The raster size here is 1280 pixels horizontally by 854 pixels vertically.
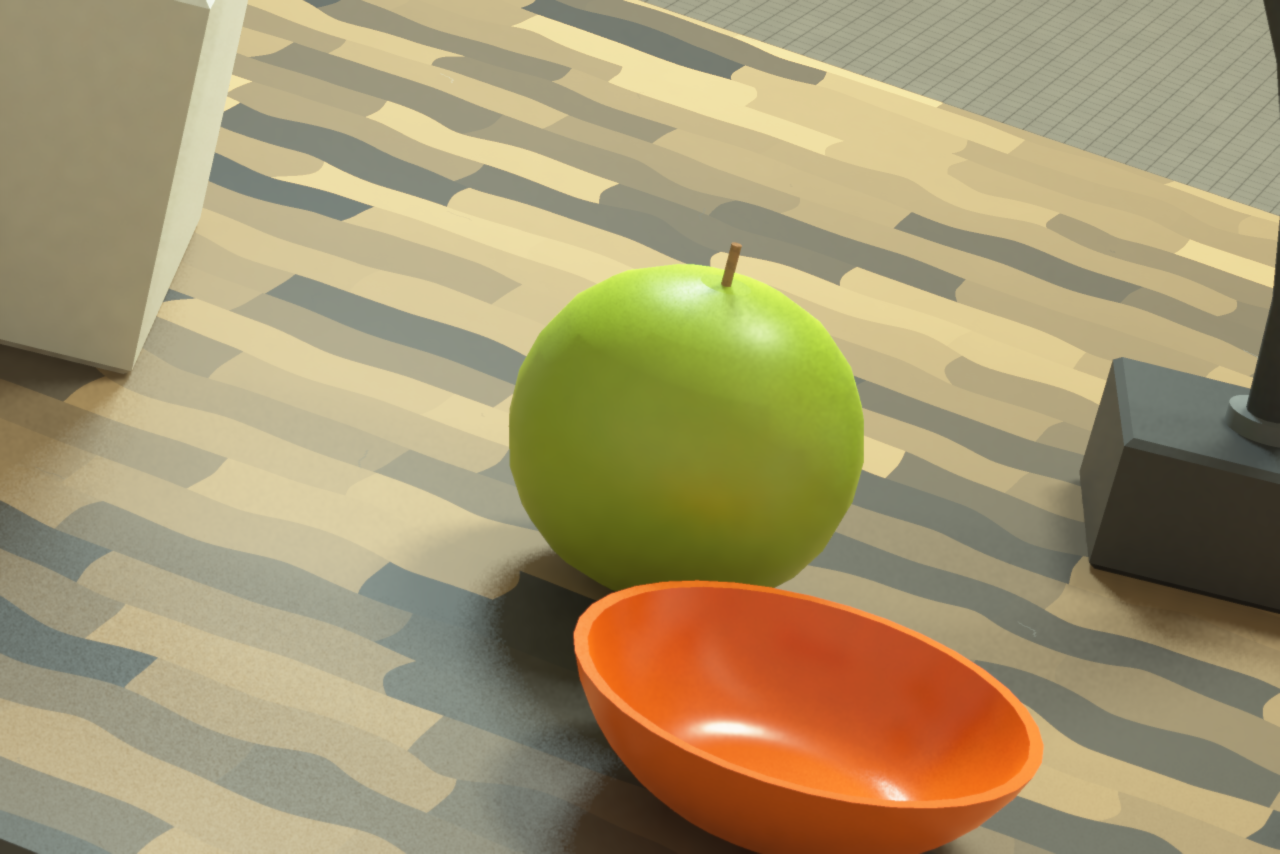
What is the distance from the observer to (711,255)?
1340 millimetres

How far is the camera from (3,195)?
1132mm

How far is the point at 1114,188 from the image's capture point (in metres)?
1.498

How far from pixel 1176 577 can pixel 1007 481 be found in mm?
65

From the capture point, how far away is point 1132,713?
3.622ft

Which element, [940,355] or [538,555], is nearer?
[538,555]

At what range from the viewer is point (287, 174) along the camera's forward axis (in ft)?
4.318

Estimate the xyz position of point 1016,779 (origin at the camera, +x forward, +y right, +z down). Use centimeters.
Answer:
(98.0, 7.9, 7.4)

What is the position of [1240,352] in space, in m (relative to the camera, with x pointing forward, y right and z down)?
(1.374, 0.177, -0.022)

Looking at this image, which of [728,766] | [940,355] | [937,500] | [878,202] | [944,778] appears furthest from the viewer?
[878,202]

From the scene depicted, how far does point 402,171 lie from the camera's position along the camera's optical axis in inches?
52.86

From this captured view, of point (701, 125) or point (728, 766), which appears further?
point (701, 125)

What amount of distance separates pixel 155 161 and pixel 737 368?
0.538 feet

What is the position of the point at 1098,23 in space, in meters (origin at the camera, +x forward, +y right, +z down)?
(5.160, 0.508, -0.447)

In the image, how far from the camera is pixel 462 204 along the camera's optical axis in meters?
1.329

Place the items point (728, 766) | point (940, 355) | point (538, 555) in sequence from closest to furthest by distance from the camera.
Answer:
point (728, 766) < point (538, 555) < point (940, 355)

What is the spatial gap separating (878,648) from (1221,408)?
20.2 centimetres

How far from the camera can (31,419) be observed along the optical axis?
3.635 ft

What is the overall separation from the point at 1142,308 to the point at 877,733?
0.385 m

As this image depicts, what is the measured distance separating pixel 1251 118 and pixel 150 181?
153.82 inches

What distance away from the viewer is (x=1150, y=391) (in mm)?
1208

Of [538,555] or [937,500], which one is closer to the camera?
[538,555]

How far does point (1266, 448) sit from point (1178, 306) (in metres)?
0.216
